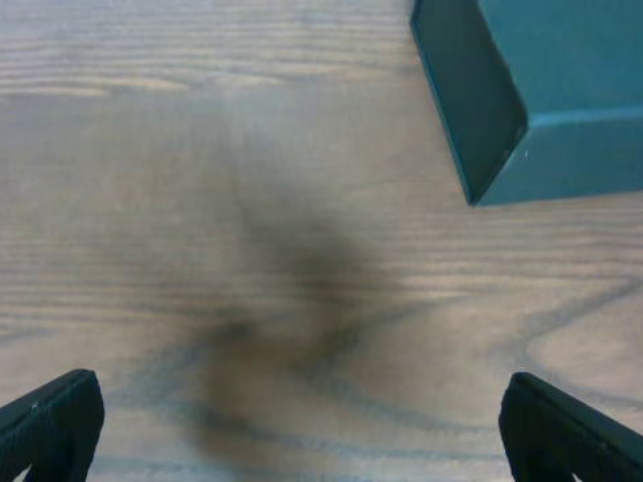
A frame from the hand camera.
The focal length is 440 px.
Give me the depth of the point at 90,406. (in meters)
Approx. 0.096 m.
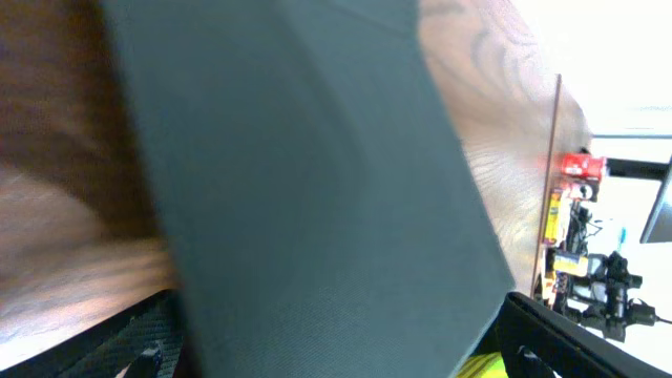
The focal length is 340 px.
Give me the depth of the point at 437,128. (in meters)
Approx. 0.281 m.
